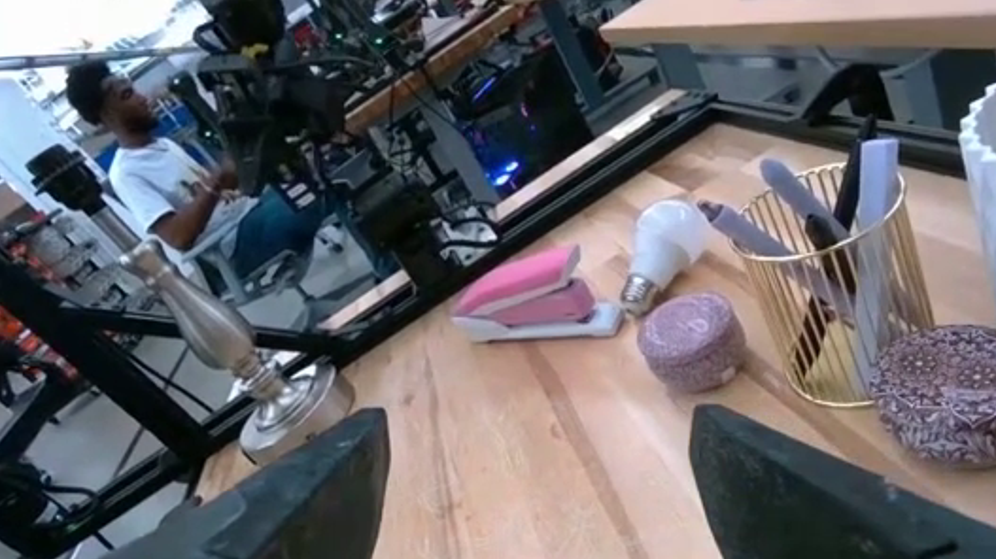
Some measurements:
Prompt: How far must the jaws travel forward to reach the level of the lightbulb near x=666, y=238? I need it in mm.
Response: That'd be 362mm.

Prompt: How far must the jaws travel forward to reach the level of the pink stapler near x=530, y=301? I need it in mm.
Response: That'd be 379mm.

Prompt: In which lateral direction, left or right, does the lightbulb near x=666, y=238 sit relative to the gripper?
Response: For the lightbulb near x=666, y=238, it's right.

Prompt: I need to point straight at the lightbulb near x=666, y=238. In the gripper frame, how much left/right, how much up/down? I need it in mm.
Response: You'd move 123mm to the right and 46mm down.

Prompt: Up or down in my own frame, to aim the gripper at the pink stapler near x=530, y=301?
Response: The gripper should go down.

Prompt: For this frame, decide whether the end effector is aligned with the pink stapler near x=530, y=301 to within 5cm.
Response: Nope.

